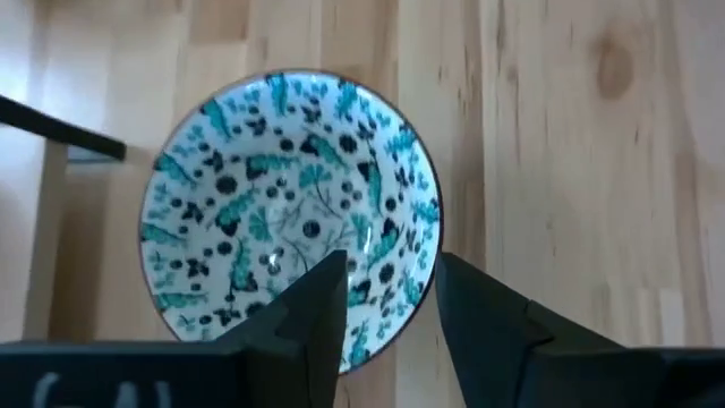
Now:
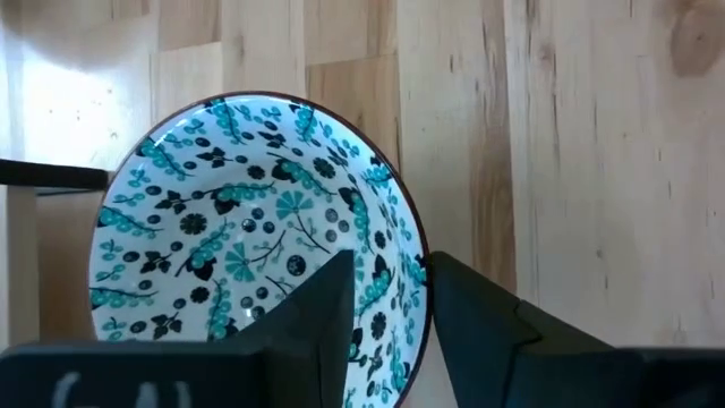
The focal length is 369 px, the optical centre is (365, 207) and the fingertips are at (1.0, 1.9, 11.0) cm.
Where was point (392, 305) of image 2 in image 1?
[400, 254]
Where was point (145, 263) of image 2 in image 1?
[185, 211]
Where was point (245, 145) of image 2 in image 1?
[285, 118]
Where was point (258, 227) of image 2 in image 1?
[281, 194]
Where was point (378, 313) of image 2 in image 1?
[386, 264]
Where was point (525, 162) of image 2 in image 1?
[494, 157]
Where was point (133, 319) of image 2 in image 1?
[172, 256]
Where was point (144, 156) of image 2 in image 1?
[205, 115]
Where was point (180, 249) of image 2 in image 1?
[212, 206]
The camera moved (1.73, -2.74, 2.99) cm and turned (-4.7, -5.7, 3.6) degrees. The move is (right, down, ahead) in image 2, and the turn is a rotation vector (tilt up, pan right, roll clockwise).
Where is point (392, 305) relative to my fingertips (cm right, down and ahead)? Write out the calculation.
Same point in image 1: (400, 254)
Lens distortion: small
Without the rotation = (400, 254) rotated by (4.7, 5.7, -3.6) degrees = (439, 220)
Parallax in y = 220 - 305 = -85 px
Pixels from centre = 220 - 207 = 13 px
Depth = (focal length · move down - pixels from centre · move ahead) / parallax = (369 · (-2.74) - 13 · 2.99) / (-85) = (-1011.06 - 38.87) / (-85) = -1049.93 / (-85) = 12.4 cm
Right of the camera = (x - centre x) · depth / focal length = (392 - 365) · 12.4 / 369 = 0.9 cm
Down from the camera = (y - centre y) · depth / focal length = (305 - 207) · 12.4 / 369 = 3.3 cm
Offset = (right, down, depth) - fingertips = (0.9, 3.3, 12.4) - (1.0, 1.9, 11.0) = (-0.1, 1.4, 1.4) cm
Is that point where the fingertips would close? no
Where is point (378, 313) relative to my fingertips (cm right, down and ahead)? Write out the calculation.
Same point in image 1: (386, 264)
Lens distortion: small
Without the rotation = (386, 264) rotated by (4.7, 5.7, -3.6) degrees = (425, 231)
Parallax in y = 231 - 313 = -82 px
Pixels from centre = 231 - 207 = 24 px
Depth = (focal length · move down - pixels from centre · move ahead) / parallax = (369 · (-2.74) - 24 · 2.99) / (-82) = (-1011.06 - 71.76) / (-82) = -1082.82 / (-82) = 13.2 cm
Right of the camera = (x - centre x) · depth / focal length = (378 - 365) · 13.2 / 369 = 0.5 cm
Down from the camera = (y - centre y) · depth / focal length = (313 - 207) · 13.2 / 369 = 3.8 cm
Offset = (right, down, depth) - fingertips = (0.5, 3.8, 13.2) - (1.0, 1.9, 11.0) = (-0.5, 1.9, 2.2) cm
Is that point where the fingertips would close? no
